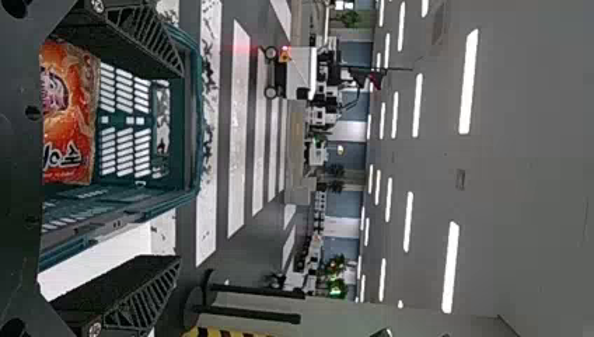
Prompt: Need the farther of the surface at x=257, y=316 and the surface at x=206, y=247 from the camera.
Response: the surface at x=206, y=247

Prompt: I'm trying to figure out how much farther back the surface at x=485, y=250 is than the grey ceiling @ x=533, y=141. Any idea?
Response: approximately 0.66 metres

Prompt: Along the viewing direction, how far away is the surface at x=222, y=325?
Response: approximately 2.47 metres

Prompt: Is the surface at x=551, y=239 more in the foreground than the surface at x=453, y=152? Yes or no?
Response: yes

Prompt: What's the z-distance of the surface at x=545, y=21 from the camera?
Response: approximately 2.47 metres

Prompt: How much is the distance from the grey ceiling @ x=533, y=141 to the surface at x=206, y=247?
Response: approximately 2.92 metres

